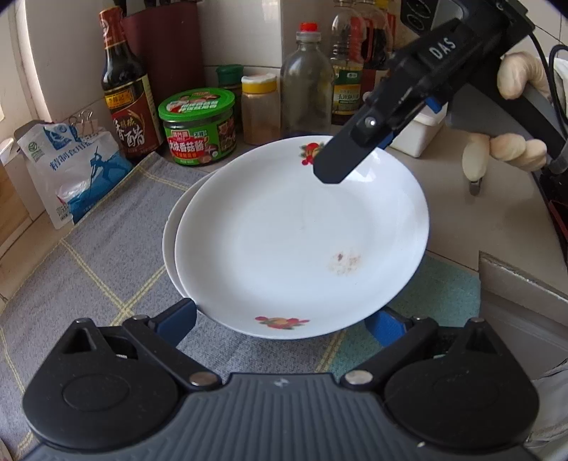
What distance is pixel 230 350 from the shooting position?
16.9 cm

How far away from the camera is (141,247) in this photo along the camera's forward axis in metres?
0.233

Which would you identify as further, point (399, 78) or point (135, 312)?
point (135, 312)

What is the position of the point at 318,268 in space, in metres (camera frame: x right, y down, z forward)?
(0.022, 0.020, 0.168)

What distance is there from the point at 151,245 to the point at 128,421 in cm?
21.7

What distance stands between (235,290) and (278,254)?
0.039m

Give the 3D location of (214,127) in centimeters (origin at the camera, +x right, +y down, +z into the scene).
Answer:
(-8.5, -13.4, 29.5)

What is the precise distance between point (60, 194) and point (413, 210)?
37.6 centimetres

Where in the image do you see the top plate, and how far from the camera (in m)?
(301, 234), 0.185 m

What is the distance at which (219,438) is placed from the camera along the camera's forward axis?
4.2 centimetres

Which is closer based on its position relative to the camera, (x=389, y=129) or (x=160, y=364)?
(x=160, y=364)

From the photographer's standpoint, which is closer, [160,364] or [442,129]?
[160,364]

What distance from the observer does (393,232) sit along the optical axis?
15.4 centimetres

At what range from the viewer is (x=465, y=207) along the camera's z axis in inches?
10.57

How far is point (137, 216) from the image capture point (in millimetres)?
262

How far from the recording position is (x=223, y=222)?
0.192m

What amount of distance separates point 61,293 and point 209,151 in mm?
241

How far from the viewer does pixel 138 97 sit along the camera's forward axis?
0.270 metres
